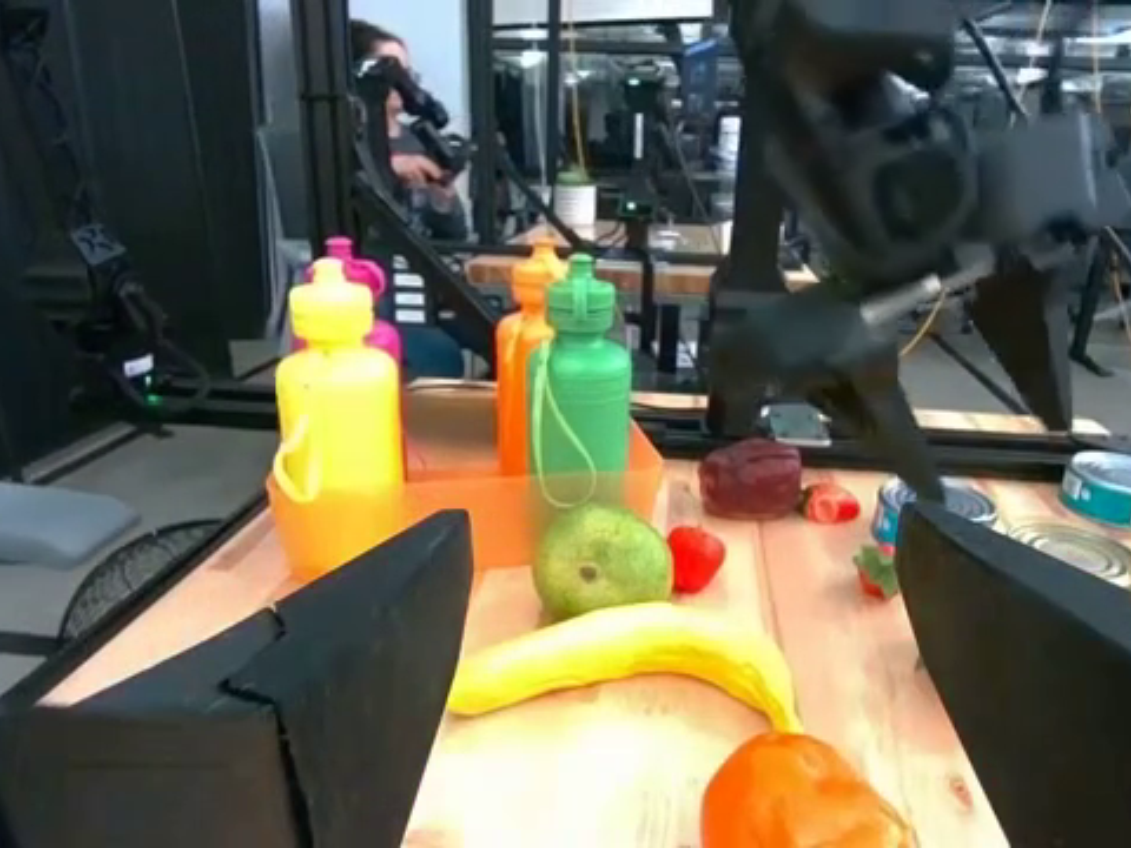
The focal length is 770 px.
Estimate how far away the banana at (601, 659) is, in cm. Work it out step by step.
Actual span ≈ 15.5 cm
Edge pixels: (477, 653), (787, 670)
Span in pixels = √((787 - 477)² + (670 - 653)²) = 310 px
Depth = focal length × actual span / span in pixels = 770 × 15.5 / 310 = 38.5 cm
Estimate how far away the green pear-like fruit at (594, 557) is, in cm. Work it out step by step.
Actual span ≈ 7.6 cm
Edge pixels: (534, 569), (666, 544)
Span in pixels = √((666 - 534)² + (569 - 544)²) = 134 px
Depth = focal length × actual span / span in pixels = 770 × 7.6 / 134 = 43.7 cm
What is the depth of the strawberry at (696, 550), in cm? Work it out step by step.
Actual span ≈ 3.9 cm
Edge pixels: (693, 526), (702, 587)
Span in pixels = √((702 - 693)² + (587 - 526)²) = 62 px
Depth = focal length × actual span / span in pixels = 770 × 3.9 / 62 = 48.4 cm
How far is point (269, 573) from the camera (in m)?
0.494
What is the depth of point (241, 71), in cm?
336.8
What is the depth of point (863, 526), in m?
0.586
